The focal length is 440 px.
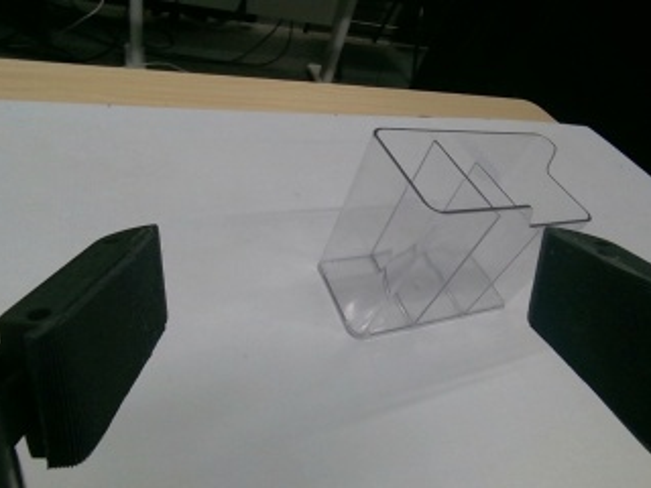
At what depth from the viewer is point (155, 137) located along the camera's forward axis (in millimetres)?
324

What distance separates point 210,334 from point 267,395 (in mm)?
43

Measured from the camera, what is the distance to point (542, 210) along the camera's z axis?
268 mm

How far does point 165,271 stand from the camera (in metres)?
0.247

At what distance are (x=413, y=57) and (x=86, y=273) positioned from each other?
2.496 meters

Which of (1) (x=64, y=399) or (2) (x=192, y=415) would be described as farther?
(2) (x=192, y=415)

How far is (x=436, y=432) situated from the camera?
0.747 feet

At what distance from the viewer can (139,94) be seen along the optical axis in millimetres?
388

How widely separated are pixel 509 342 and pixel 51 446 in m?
0.275

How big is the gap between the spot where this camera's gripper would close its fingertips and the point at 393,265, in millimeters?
103

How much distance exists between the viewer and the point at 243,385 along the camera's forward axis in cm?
21.5

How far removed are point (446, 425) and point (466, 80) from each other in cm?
125.1

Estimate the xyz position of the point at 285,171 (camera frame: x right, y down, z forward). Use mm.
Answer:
(-31, -56, 340)

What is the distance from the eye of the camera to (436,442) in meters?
0.223

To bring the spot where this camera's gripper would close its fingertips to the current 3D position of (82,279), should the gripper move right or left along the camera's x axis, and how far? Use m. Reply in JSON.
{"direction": "left", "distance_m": 0.049}

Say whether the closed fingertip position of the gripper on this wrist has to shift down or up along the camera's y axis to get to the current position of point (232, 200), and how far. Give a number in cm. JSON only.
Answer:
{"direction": "up", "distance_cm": 3.7}

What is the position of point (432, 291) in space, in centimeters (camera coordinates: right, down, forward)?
(5.7, 2.6, 23.8)

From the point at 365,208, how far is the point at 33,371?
0.181 metres

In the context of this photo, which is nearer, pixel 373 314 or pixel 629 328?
pixel 629 328

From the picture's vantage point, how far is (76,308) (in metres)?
0.065

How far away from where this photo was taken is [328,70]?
1.819 m

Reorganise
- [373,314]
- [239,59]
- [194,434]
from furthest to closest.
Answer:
[239,59], [373,314], [194,434]

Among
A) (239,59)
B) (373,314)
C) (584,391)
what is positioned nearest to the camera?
(373,314)

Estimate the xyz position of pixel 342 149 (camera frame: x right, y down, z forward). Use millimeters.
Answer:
(15, -82, 385)

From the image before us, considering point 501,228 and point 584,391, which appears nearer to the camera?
point 501,228

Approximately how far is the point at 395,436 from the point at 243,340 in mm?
91

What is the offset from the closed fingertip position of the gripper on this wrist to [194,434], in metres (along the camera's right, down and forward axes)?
(-0.066, 0.076, 0.079)
